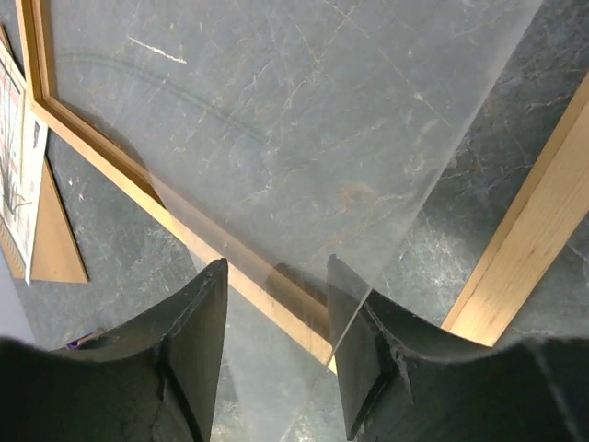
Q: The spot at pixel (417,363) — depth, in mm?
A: 56 millimetres.
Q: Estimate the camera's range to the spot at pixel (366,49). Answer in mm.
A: 163 millimetres.
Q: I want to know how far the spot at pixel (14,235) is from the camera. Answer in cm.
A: 63.8 centimetres.
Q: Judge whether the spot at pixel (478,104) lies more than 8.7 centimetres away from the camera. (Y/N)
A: Y.
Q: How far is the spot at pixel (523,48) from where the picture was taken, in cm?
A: 12.9 centimetres.
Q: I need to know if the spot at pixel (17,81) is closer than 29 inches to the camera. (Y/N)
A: Y.
